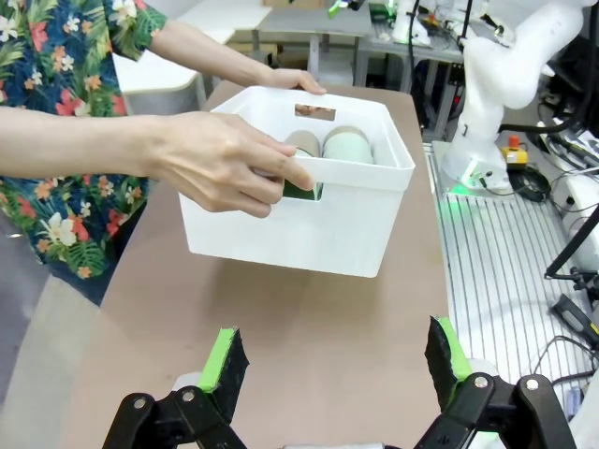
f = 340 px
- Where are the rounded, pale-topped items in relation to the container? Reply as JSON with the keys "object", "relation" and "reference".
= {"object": "rounded pale-topped items", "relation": "in", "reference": "white plastic bin"}
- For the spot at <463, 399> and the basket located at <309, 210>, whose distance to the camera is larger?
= basket located at <309, 210>
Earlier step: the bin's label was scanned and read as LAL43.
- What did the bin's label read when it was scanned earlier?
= The bin's label read LAL43.
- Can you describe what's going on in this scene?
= A person in a dark floral shirt is handling a white plastic bin with rounded items inside, over a brown tabletop. Two black gripper fingers with bright green pads reach in from the bottom of the view. A white robot arm, cables and other workbenches fill the lab-like background.
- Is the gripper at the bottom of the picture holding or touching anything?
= No, it's open and empty.
